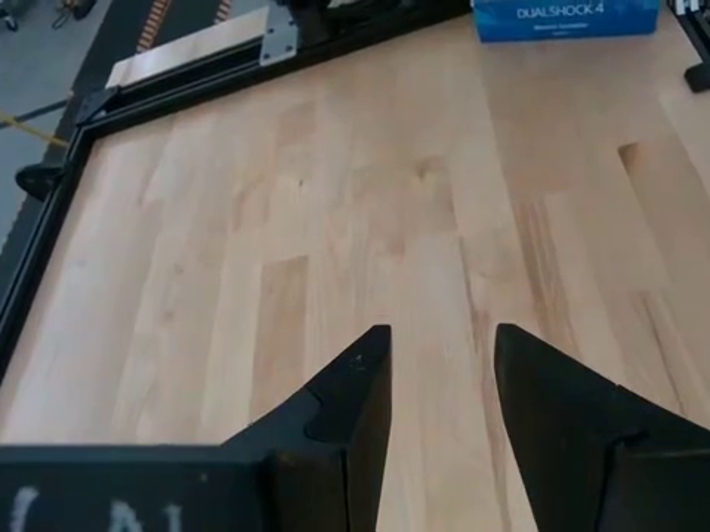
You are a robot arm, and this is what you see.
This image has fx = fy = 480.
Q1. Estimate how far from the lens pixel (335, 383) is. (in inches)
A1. ~3.0 inches

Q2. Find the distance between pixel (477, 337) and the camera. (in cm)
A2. ~34.7 centimetres

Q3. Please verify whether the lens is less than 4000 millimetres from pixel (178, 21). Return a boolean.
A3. true

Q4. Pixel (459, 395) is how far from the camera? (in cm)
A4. ~33.2 centimetres

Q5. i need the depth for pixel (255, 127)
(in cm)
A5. ~58.3 centimetres

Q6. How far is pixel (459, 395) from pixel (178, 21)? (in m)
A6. ~3.060 metres

